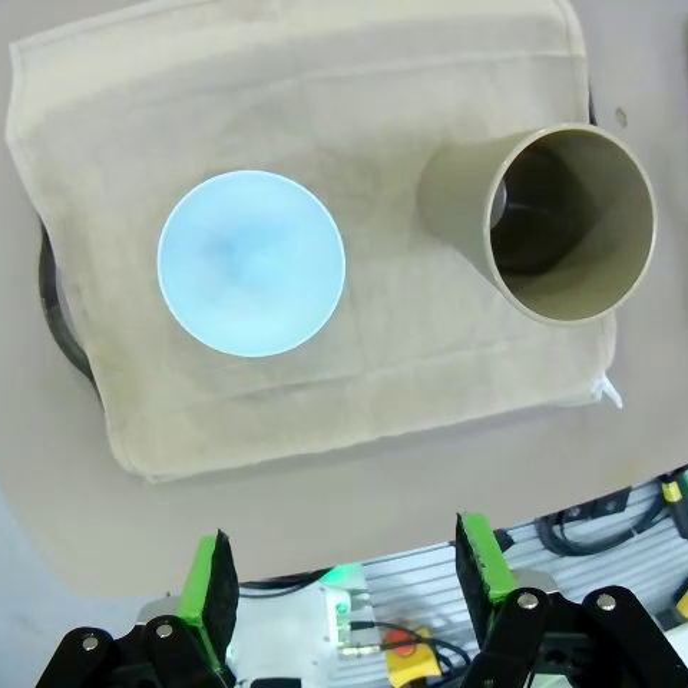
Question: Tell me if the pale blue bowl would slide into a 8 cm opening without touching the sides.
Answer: No

